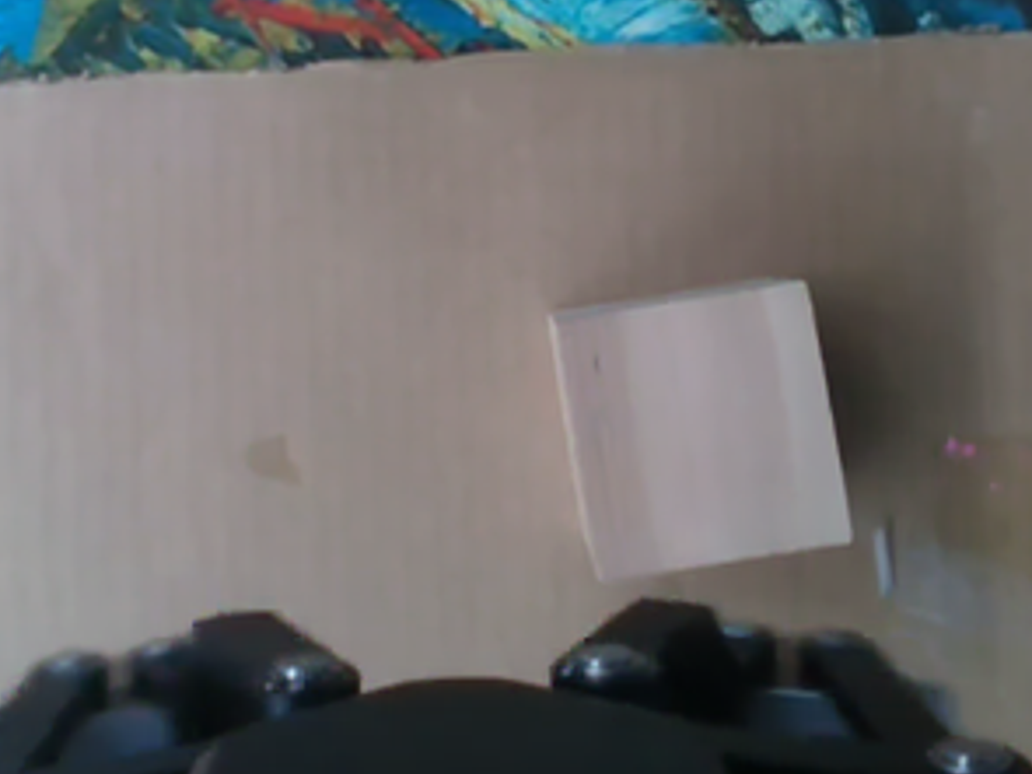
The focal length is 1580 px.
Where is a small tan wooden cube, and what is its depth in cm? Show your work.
Location: (708, 478)
Edge pixels: (679, 296), (723, 562)
Size in pixels = √((723 − 679)² + (562 − 296)²) = 270 px
Physical size ≈ 6.1 cm
Distance = focal length × physical size ÷ size in pixels = 1580 × 6.1 ÷ 270 = 35.7 cm
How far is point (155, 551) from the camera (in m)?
0.416
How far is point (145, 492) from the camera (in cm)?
41.7
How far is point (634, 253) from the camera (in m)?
0.420
